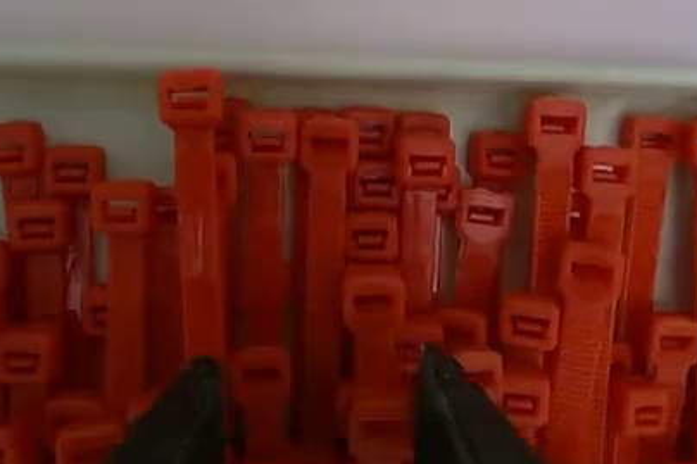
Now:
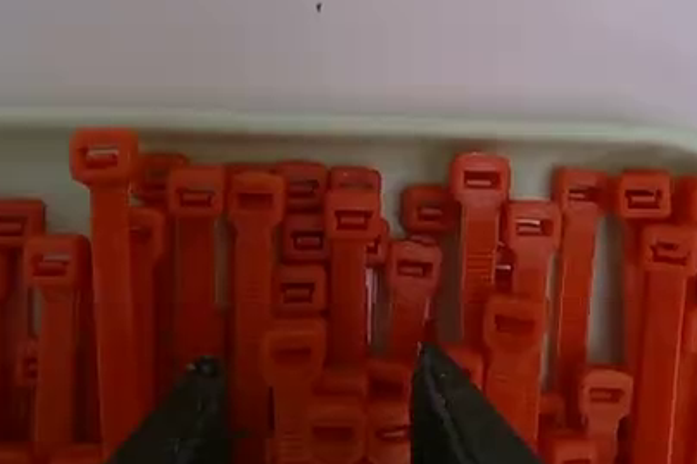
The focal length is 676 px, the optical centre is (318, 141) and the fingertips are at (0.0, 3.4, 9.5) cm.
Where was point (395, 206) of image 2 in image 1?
[464, 152]
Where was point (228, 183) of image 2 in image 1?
[300, 128]
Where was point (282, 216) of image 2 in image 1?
[356, 162]
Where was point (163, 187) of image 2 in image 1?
[231, 131]
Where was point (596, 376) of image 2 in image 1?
[666, 324]
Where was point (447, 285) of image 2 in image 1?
[519, 233]
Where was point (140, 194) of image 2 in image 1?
[212, 138]
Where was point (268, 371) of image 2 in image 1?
[349, 317]
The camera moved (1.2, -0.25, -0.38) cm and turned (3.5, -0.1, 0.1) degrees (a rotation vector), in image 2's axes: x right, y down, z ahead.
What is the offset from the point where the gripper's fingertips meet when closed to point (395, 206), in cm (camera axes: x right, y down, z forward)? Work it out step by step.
Same point in image 1: (464, 152)
Lens distortion: small
Corrected for the turn = (464, 152) rotated by (-3.5, 0.1, -0.1) degrees = (466, 193)
Disparity in x = 466 - 395 = 71 px
Pixels from centre = 466 - 318 = 148 px
Depth = (focal length * move right - pixels from centre * move ahead) / disparity = (676 * 1.2 - 148 * (-0.38)) / 71 = (811.2 - (-56.24)) / 71 = 867.44 / 71 = 12.2 cm
Right of the camera = (x - centre x) * depth / focal length = (395 - 318) * 12.2 / 676 = 1.4 cm
Down from the camera = (y - centre y) * depth / focal length = (206 - 141) * 12.2 / 676 = 1.2 cm
From the fingertips = (right, down, depth) - fingertips = (1.4, 1.2, 12.2) - (0.0, 3.4, 9.5) = (1.4, -2.2, 2.7) cm
Between the fingers? no
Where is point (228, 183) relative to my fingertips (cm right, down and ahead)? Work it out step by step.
Same point in image 1: (300, 128)
Lens distortion: small
Corrected for the turn = (300, 128) rotated by (-3.5, 0.1, -0.1) degrees = (301, 169)
Disparity in x = 301 - 228 = 73 px
Pixels from centre = 301 - 318 = -17 px
Depth = (focal length * move right - pixels from centre * move ahead) / disparity = (676 * 1.2 - (-17) * (-0.38)) / 73 = (811.2 - 6.46) / 73 = 804.74 / 73 = 11.0 cm
Right of the camera = (x - centre x) * depth / focal length = (228 - 318) * 11.0 / 676 = -1.5 cm
Down from the camera = (y - centre y) * depth / focal length = (183 - 141) * 11.0 / 676 = 0.7 cm
From the fingertips = (right, down, depth) - fingertips = (-1.5, 0.7, 11.0) - (0.0, 3.4, 9.5) = (-1.5, -2.7, 1.5) cm
Between the fingers? no
